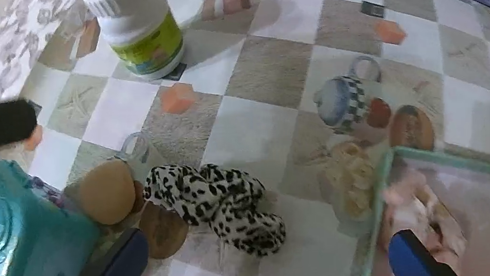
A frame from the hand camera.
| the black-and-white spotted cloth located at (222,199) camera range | 15.6 centimeters |
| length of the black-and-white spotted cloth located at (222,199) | 8.6 centimeters |
